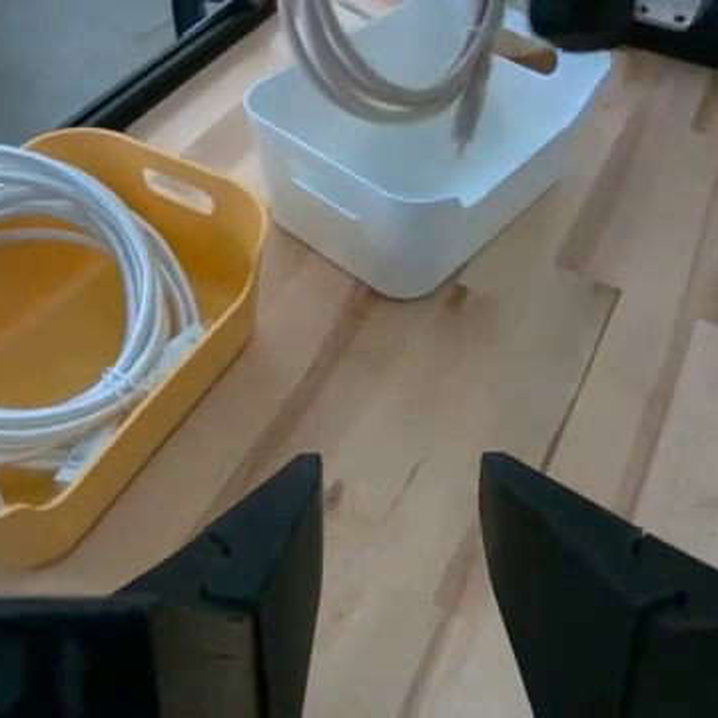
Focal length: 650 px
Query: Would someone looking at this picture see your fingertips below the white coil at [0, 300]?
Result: Yes.
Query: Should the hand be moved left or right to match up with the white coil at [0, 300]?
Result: left
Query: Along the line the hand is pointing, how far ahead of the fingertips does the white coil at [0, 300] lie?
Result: Roughly 23.8 centimetres ahead of the tips.
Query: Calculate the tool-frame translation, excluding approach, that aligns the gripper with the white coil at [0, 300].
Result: Move the gripper 19.5 centimetres to the left and 2.9 centimetres down.
